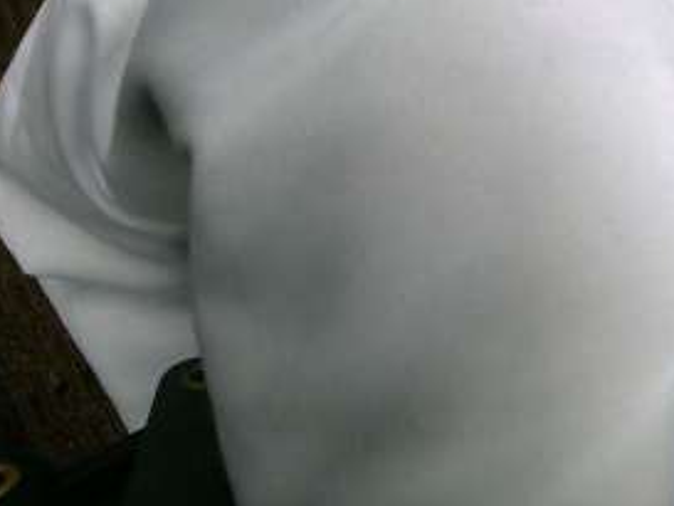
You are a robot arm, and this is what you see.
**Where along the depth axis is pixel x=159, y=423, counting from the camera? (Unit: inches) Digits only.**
2.9

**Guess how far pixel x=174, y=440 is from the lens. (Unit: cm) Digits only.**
7.1

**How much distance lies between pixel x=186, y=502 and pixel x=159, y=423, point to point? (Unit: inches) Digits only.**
0.7

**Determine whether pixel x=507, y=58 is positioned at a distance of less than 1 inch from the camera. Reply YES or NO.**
NO

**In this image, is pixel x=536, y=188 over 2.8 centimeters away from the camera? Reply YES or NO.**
YES

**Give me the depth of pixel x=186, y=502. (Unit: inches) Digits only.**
2.4

